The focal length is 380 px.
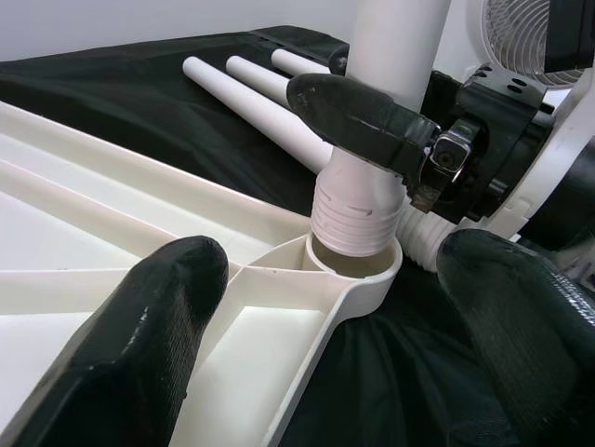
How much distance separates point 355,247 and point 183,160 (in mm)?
188

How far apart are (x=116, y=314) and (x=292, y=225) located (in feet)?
0.588

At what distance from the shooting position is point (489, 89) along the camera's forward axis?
138mm

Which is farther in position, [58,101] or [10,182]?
[58,101]

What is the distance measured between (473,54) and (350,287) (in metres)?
0.590

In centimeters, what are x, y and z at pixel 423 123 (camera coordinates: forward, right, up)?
(13.0, 4.3, 3.5)

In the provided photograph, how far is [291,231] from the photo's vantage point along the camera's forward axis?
0.240 m

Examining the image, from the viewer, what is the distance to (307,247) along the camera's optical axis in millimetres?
214

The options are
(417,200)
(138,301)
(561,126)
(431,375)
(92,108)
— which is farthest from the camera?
(92,108)

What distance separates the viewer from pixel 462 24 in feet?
1.980

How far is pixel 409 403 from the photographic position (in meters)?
0.181

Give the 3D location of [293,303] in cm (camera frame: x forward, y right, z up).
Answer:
(20.1, -0.4, -4.3)

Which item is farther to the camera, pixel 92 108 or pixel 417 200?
pixel 92 108

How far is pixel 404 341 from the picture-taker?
20.6 centimetres

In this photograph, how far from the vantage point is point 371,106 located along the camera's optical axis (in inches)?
5.31

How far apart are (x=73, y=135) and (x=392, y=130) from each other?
26.6cm

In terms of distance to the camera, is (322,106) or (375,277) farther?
(375,277)

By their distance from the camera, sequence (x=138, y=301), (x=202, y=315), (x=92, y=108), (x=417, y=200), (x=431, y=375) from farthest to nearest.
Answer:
(x=92, y=108) → (x=431, y=375) → (x=417, y=200) → (x=202, y=315) → (x=138, y=301)

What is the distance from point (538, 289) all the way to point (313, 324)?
14.2 centimetres

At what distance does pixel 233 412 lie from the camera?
0.156 m

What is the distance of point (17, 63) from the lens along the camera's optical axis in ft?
1.415

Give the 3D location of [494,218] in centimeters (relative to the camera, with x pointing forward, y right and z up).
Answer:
(14.1, 7.3, 0.2)

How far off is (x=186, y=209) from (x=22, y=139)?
165mm
